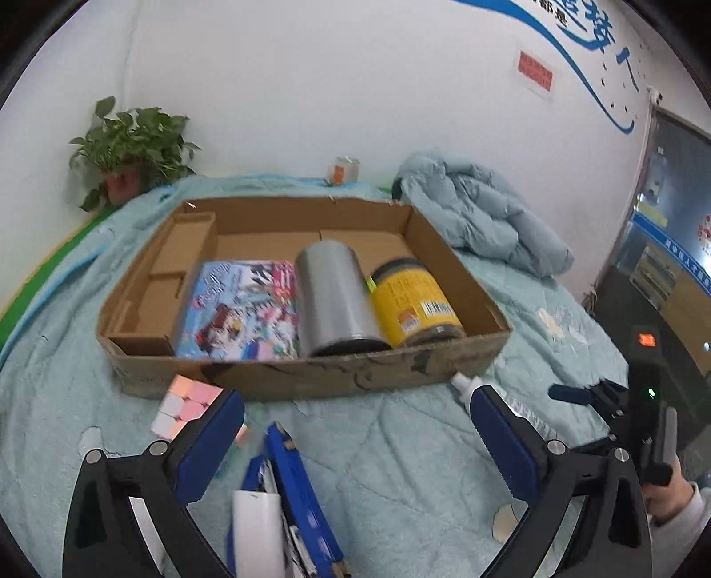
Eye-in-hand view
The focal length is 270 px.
Is the spot at pixel (306, 463) in front of the spot at pixel (306, 126), as seen from the camera? Write 1 for yes and 0 for no.
Answer: 1
Now find how far the spot at pixel (306, 126) is from the spot at pixel (306, 463). In centimetres, please. No need to be exact. Leave out the unit.
Answer: 90
How far is the spot at pixel (458, 221) located from the spot at pixel (487, 516)? In centimetres, please. No need to be exact. Leave out the unit.
Answer: 52
Camera distance of the spot at pixel (458, 221)? In centimetres, please. No need to be exact. Leave out the unit.
Answer: 53
Give me the depth of the spot at pixel (570, 361). In centimetres, please. No need to be exact. Leave out the unit.
Answer: 33
in the picture how much farther away the spot at pixel (353, 160) is than the spot at pixel (487, 516)
In centimetres, please. No need to be exact. Leave out the unit.
Answer: 63
Measure the straight-line distance from the spot at pixel (570, 361) to the spot at pixel (353, 160). In centimetres, please. No need to be exact. Leave out the unit.
Answer: 81
I need to know if the spot at pixel (196, 371) is closer than 11 cm to the camera. Write 1 for yes and 0 for no.
Answer: 0
